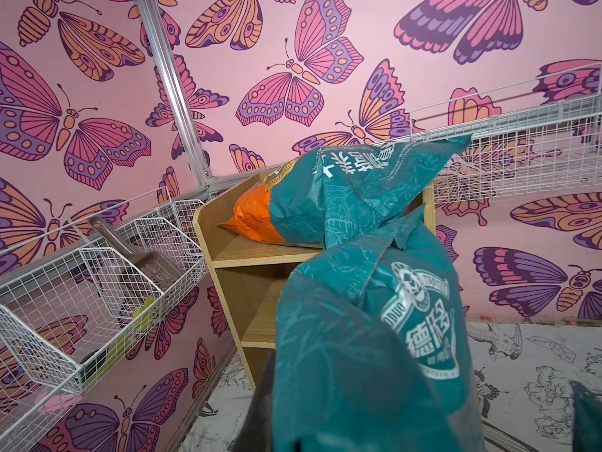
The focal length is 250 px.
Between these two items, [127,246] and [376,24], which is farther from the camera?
[376,24]

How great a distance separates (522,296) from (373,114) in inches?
19.60

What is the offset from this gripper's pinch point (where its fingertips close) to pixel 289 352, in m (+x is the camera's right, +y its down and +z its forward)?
(0.000, -0.014, -0.021)

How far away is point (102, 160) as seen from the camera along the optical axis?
0.473 meters

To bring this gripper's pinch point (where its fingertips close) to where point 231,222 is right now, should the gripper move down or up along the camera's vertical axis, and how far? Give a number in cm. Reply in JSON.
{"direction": "up", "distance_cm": 5.5}

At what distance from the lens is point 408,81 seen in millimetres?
501

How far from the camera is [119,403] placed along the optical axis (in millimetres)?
457

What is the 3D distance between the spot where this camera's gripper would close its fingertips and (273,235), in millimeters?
266

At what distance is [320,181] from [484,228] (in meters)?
0.476

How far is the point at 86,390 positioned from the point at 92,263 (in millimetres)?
197

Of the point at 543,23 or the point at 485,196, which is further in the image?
the point at 485,196

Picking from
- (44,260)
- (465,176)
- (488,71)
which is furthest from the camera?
(465,176)

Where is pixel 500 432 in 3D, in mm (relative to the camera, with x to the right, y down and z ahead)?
(303, 293, 402)

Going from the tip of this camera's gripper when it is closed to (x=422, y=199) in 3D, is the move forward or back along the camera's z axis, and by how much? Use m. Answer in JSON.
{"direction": "forward", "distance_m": 0.185}

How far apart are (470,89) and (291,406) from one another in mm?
592

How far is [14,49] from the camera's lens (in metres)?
0.369

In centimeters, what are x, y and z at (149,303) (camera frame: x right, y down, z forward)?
(-21.6, 10.3, 35.4)

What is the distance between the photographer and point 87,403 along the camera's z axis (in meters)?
0.411

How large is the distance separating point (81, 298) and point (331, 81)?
604 mm

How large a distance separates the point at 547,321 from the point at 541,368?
0.516 feet

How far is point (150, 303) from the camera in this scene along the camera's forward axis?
14.00 inches

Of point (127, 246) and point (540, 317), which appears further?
point (540, 317)

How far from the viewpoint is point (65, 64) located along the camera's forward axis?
1.413ft

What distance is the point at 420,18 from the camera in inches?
18.27

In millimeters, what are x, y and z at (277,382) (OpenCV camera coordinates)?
(-7, 41, 72)

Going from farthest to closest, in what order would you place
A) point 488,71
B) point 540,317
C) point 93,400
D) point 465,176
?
point 540,317, point 465,176, point 488,71, point 93,400

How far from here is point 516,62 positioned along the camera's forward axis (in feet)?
1.470
